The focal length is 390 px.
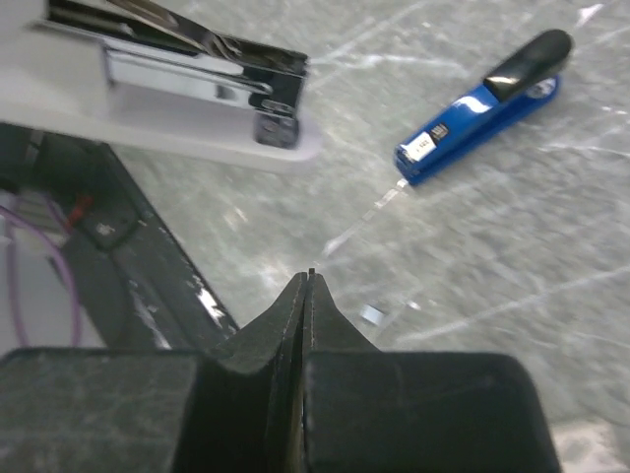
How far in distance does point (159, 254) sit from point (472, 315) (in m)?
0.299

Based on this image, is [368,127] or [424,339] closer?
[424,339]

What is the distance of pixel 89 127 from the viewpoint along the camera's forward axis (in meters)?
0.106

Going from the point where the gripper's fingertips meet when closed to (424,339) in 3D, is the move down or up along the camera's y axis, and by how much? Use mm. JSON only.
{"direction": "down", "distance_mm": 68}

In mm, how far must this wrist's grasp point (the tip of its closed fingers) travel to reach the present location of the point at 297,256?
208

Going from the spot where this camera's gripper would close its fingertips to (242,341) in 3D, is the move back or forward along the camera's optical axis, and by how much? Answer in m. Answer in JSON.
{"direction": "back", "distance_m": 0.066}

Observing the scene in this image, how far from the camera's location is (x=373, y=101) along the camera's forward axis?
36.5 cm

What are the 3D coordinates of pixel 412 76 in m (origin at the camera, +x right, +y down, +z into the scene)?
(0.085, -0.148, 0.360)

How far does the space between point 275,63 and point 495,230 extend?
26.9 cm

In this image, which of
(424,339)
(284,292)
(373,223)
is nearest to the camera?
(284,292)

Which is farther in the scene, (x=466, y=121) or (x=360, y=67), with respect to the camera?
(x=360, y=67)

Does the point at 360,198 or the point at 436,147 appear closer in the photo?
the point at 436,147

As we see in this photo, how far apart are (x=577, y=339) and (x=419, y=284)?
12.3 centimetres

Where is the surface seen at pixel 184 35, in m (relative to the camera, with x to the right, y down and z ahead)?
(-0.035, -0.051, 0.098)

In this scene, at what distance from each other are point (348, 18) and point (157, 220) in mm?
283

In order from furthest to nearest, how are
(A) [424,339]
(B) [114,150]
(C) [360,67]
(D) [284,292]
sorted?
(B) [114,150], (C) [360,67], (A) [424,339], (D) [284,292]

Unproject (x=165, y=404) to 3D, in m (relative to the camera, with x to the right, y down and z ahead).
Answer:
(-0.013, 0.014, 0.031)

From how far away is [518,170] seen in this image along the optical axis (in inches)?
12.73

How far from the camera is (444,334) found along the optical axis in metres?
0.315

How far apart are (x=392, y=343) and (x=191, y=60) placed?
27.8 cm

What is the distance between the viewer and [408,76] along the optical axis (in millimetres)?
362

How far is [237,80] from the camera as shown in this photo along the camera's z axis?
0.105m

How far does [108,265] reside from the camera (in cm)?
39.9

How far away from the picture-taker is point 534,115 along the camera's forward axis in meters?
0.328

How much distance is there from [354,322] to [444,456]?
312mm

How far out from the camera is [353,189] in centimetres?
35.5

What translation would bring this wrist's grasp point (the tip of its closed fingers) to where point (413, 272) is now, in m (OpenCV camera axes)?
(0.083, 0.014, 0.180)
